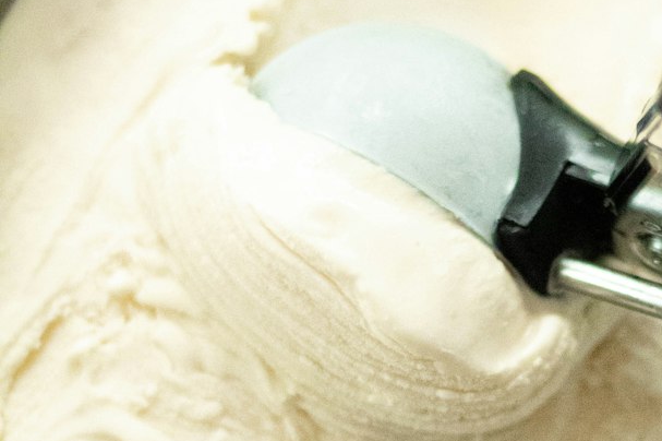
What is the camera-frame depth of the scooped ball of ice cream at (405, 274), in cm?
40.7
